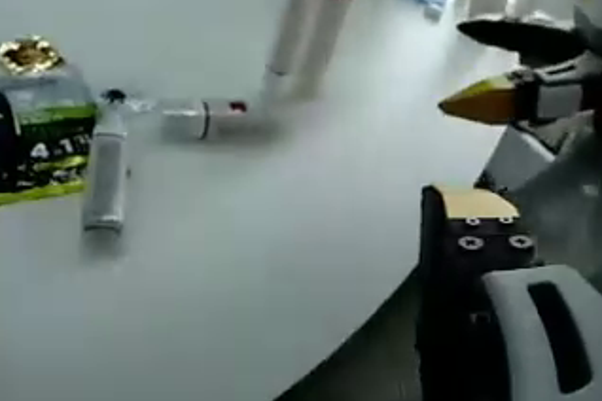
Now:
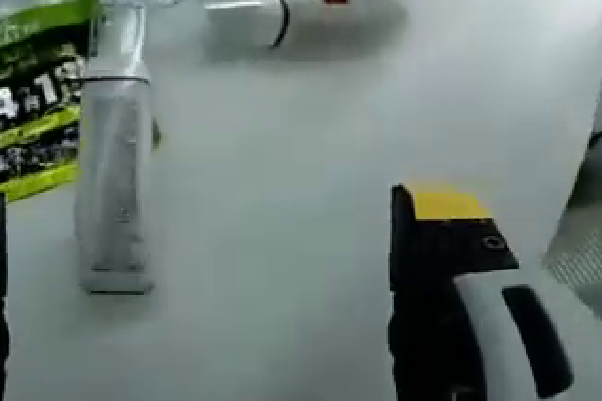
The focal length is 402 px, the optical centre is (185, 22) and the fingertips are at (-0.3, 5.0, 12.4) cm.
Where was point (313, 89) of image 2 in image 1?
[226, 164]
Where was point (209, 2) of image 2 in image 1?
[165, 110]
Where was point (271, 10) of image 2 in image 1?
[199, 115]
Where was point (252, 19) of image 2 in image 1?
[189, 120]
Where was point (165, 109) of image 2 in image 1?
[137, 163]
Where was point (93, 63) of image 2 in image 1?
[100, 129]
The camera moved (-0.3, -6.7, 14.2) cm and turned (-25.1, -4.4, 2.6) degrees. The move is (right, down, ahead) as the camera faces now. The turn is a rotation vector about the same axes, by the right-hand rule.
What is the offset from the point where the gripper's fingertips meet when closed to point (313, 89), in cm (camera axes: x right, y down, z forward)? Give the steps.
Same point in image 1: (226, 164)
Lens distortion: small
Without the rotation = (226, 164) rotated by (25.1, 4.4, -2.6) degrees = (257, -20)
Parallax in y = -20 - 89 = -109 px
Pixels from centre = -20 - 22 = -42 px
Depth = (focal length × move down - pixels from centre × move ahead) / parallax = (402 × (-6.7) - (-42) × 14.2) / (-109) = (-2693.4 - (-596.4)) / (-109) = -2097 / (-109) = 19.2 cm
Right of the camera ≈ 6.4 cm
Down from the camera ≈ 3.4 cm
From the fingertips = (right, down, depth) - fingertips = (6.4, 3.4, 19.2) - (-0.3, 5.0, 12.4) = (6.7, -1.6, 6.8) cm
Between the fingers? no
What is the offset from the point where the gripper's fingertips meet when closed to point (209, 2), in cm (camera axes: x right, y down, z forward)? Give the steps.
Same point in image 1: (165, 110)
Lens distortion: small
Without the rotation = (165, 110) rotated by (25.1, 4.4, -2.6) degrees = (196, -69)
Parallax in y = -69 - 2 = -71 px
Pixels from centre = -69 - 22 = -91 px
Depth = (focal length × move down - pixels from centre × move ahead) / parallax = (402 × (-6.7) - (-91) × 14.2) / (-71) = (-2693.4 - (-1292.2)) / (-71) = -1401.2 / (-71) = 19.7 cm
Right of the camera = (x - centre x) × depth / focal length = (209 - 185) × 19.7 / 402 = 1.2 cm
Down from the camera = (y - centre y) × depth / focal length = (2 - 22) × 19.7 / 402 = -1.0 cm
From the fingertips = (right, down, depth) - fingertips = (1.2, -1.0, 19.7) - (-0.3, 5.0, 12.4) = (1.5, -6.0, 7.3) cm
Between the fingers? no
